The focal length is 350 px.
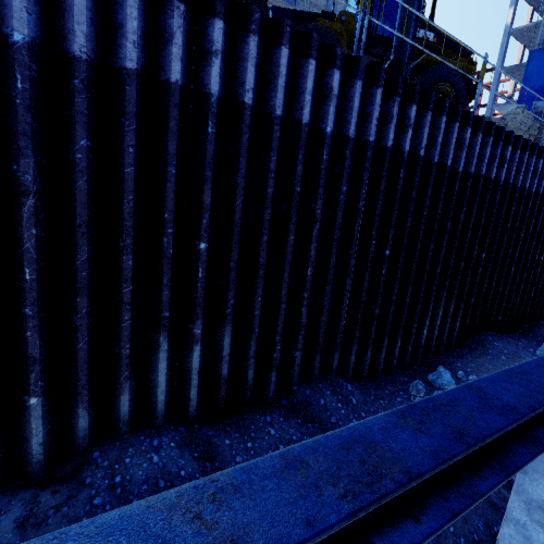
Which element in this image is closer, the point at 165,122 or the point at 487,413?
the point at 487,413

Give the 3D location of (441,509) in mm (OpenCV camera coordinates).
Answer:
(743, 1043, 1445)

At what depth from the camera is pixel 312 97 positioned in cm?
556

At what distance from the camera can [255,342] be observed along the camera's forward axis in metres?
5.99

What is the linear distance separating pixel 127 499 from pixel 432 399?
4463mm

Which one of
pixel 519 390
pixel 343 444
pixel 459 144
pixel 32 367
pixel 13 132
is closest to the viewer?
pixel 343 444

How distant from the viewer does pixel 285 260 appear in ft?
19.4

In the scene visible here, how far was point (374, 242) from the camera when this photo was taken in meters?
6.92

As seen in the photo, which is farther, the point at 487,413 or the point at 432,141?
the point at 432,141

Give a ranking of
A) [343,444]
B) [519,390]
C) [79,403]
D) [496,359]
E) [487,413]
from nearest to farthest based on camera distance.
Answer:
[343,444] → [487,413] → [519,390] → [79,403] → [496,359]

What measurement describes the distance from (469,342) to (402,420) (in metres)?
10.1

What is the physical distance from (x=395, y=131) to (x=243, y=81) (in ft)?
10.9

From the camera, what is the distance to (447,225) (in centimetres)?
806

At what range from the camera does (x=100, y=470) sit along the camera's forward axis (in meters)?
4.68

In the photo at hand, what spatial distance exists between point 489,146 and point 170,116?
7597 mm

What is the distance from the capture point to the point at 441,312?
880 cm

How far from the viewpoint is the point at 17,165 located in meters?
3.93

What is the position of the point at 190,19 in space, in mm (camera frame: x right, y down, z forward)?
(-988, -3141, 4512)

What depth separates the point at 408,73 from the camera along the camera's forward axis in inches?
393

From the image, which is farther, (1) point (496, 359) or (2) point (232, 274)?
(1) point (496, 359)

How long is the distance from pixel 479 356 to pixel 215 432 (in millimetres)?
7648

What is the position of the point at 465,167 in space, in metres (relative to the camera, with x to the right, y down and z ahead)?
(4.64, -2.50, 8.07)

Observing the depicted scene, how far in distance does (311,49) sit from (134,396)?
578cm
